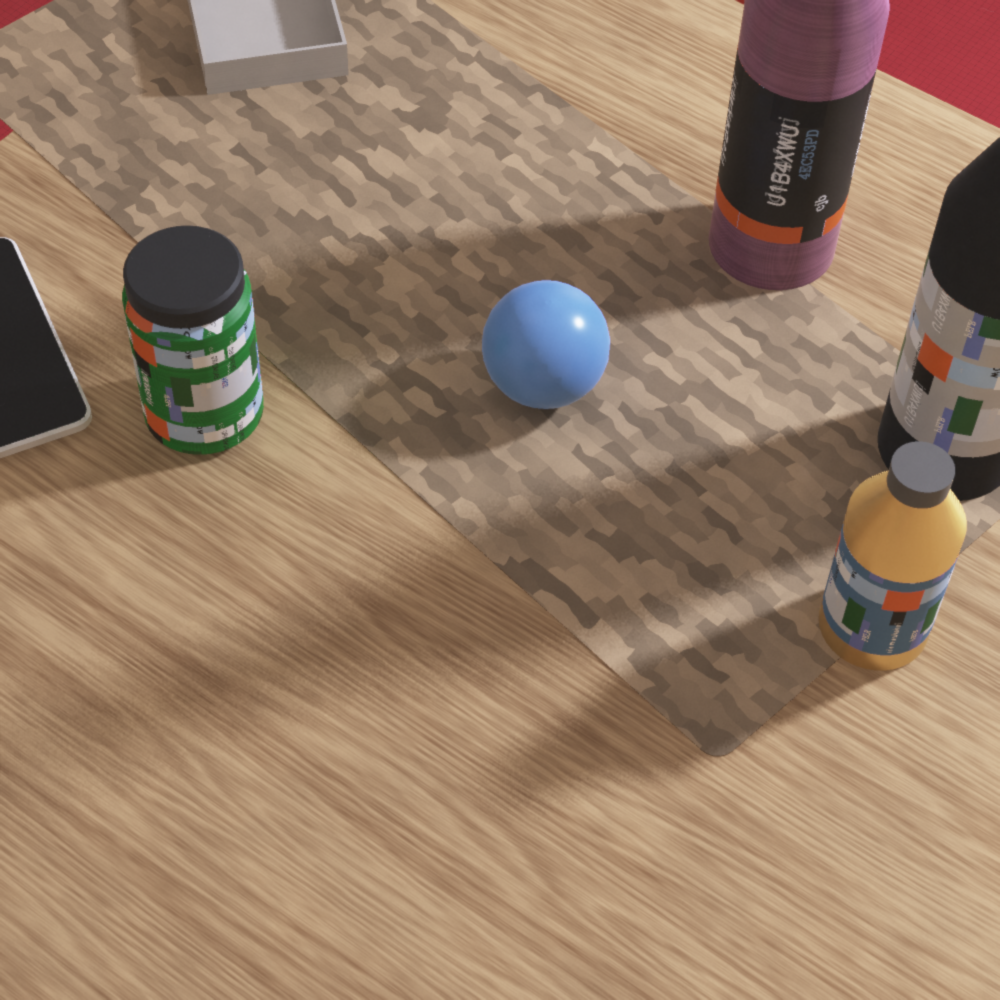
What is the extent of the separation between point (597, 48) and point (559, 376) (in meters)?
0.321

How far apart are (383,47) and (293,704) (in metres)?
0.489

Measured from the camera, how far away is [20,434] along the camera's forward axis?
1133 millimetres

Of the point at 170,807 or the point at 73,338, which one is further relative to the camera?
the point at 73,338

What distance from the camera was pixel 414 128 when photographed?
4.232 ft

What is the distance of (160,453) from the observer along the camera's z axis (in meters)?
1.138

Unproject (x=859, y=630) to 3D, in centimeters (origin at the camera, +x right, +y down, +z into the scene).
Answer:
(18.1, 6.6, 104.2)

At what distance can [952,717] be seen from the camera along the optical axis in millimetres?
1051

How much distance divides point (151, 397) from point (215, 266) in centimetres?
8.9

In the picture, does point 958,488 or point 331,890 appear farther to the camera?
point 958,488

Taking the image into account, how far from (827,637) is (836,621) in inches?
0.78

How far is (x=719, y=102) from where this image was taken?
131.1cm

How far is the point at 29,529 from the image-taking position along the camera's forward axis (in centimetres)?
110.6

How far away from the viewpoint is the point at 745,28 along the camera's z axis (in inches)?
43.09

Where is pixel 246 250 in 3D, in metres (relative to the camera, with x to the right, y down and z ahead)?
(-0.151, -0.148, 1.226)

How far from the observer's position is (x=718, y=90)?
51.89 inches

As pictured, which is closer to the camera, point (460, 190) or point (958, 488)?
point (958, 488)
